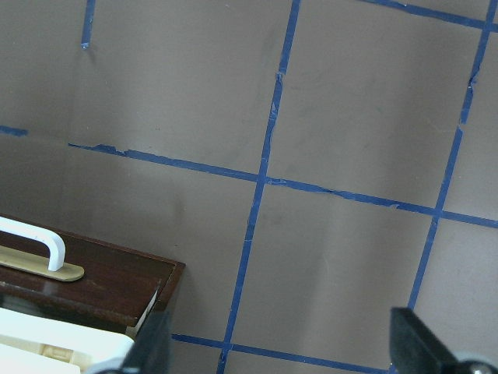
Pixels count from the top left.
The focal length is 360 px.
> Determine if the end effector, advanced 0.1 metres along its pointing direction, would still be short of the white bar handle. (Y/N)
Y
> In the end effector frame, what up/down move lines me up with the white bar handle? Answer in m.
up by 0.010 metres
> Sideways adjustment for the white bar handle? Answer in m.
left by 0.213 metres
